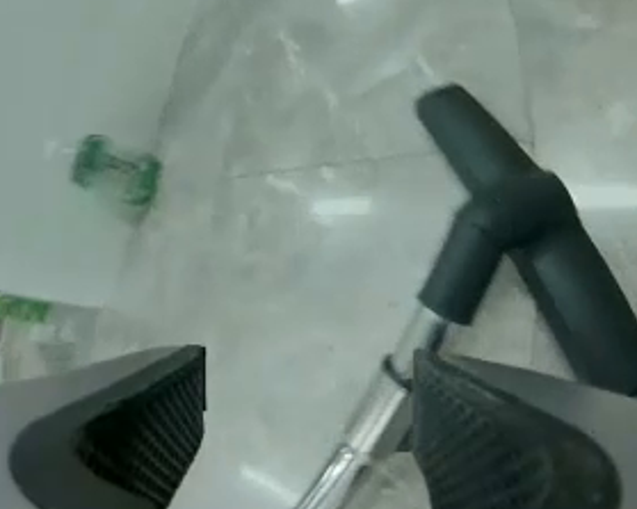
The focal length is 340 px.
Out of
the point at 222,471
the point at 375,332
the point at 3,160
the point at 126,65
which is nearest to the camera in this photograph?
the point at 375,332

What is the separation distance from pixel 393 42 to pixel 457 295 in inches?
11.78

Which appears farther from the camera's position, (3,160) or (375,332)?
(3,160)

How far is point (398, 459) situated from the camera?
267 millimetres

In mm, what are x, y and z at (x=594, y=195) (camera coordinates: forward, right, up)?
(209, 200, 34)

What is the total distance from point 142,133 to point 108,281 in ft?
1.03

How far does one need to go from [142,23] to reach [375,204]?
2.272 ft

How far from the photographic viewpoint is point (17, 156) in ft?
1.55

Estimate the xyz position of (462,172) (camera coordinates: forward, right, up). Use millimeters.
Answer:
(236, 105, 57)

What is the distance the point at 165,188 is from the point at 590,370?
615 mm

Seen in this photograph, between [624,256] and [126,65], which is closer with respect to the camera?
[624,256]

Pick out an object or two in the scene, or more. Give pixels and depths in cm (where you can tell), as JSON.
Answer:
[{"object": "chrome vacuum wand", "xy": [334, 473]}, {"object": "black nozzle", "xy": [528, 236], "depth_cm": 17.9}]

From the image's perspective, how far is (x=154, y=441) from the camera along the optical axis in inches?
2.81

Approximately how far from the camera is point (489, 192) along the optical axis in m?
0.17

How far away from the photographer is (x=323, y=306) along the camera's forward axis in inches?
13.33

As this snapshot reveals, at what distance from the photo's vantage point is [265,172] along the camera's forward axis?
16.50 inches

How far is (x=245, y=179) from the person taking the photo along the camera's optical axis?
441 millimetres

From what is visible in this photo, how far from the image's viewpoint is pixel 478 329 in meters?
0.25
